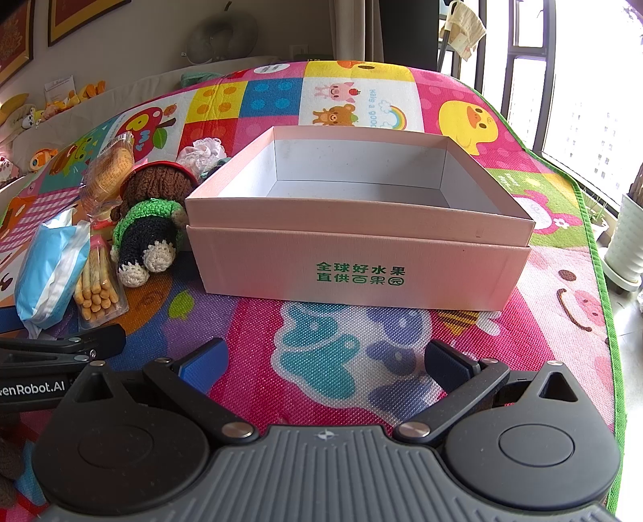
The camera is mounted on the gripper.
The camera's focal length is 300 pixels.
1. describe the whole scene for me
A colorful cartoon-patterned mat is draped over a surface in a bright room with large windows. An open, empty-looking pink box sits on it, with a crocheted doll and some packaged snacks to the left. The black jaws of a gripper show at the bottom of the view.
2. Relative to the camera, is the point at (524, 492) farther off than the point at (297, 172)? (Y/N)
N
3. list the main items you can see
An open pink box, a crocheted doll, packaged snacks including breadstick-like pieces, a blue and white packet, a colorful cartoon mat and a black gripper.
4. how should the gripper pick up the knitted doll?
Close gently around its body with light force, since it's soft and could get squashed or snagged.
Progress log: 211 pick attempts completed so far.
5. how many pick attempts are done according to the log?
The log says 211 pick attempts are completed.
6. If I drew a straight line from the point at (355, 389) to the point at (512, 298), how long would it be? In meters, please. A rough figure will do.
distance from the point at (355, 389) to the point at (512, 298) is roughly 0.13 m
